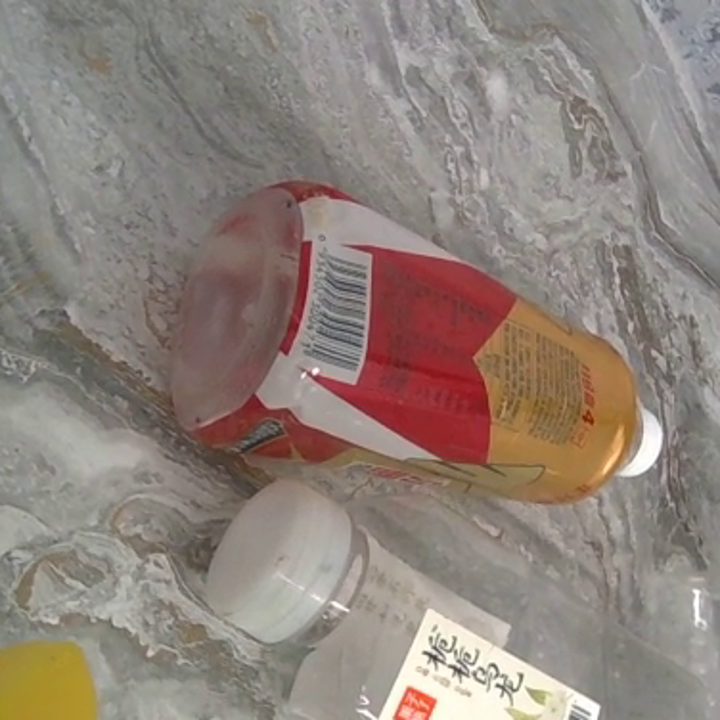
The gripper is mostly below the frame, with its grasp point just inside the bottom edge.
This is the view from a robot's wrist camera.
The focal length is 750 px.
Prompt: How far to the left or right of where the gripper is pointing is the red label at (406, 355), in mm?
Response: left: 14 mm

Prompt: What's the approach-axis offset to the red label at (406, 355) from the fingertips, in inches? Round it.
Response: approx. 4 in

